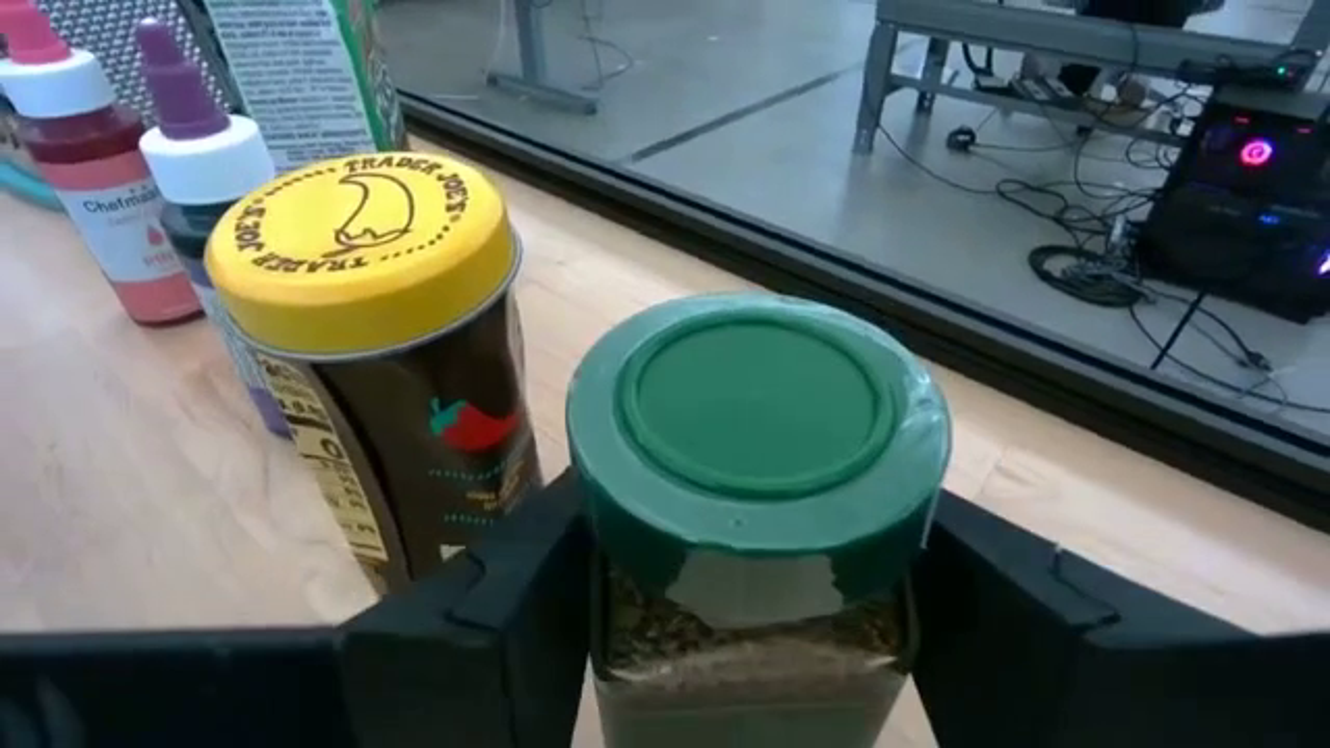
[request] How far back from the lens is the bottle at column 80, row 131? [cm] Number only.
[reply] 21.7
[request] Ignore everything else; how wide is the yellow lid at column 362, row 252? [cm] Number only.
[reply] 4.4
[request] Compute the depth of the green-lidded jar at column 759, row 422 in camera coordinates. [cm] Number only.
[reply] 7.3
[request] What's the 3D distance the yellow lid at column 362, row 252 to the bottle at column 80, row 131? [cm] Number only.
[reply] 19.7
